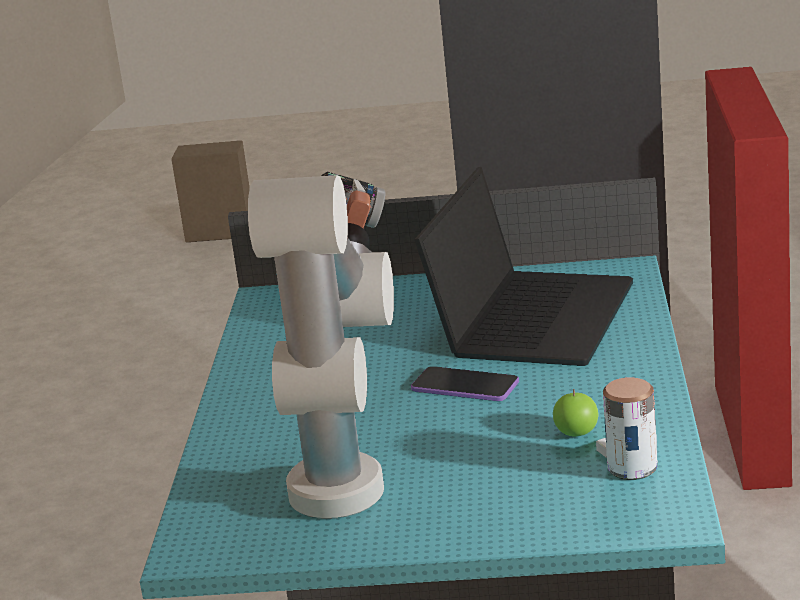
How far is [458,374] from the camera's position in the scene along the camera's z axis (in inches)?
99.57

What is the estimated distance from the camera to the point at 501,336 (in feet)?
8.61

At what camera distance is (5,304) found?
17.952ft

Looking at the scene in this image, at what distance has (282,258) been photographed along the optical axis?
2087 mm

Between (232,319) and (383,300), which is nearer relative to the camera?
(383,300)

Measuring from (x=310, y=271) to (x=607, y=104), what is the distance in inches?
85.30

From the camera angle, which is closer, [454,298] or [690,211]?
[454,298]

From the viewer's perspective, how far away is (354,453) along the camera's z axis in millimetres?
2210

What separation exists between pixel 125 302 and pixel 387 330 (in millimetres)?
2799

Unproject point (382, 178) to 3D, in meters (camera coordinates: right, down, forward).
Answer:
(-0.065, -0.449, 6.204)

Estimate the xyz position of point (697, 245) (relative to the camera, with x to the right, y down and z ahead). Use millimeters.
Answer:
(943, -173, 5320)

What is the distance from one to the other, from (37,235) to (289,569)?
13.587 feet

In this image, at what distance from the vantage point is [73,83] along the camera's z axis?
6977mm

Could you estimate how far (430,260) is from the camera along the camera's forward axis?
2558 mm

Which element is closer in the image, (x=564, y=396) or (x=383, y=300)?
(x=383, y=300)

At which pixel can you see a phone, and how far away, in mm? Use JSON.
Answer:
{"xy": [465, 383], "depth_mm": 2499}

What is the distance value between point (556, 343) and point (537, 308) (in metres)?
0.14

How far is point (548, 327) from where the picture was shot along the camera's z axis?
2637mm
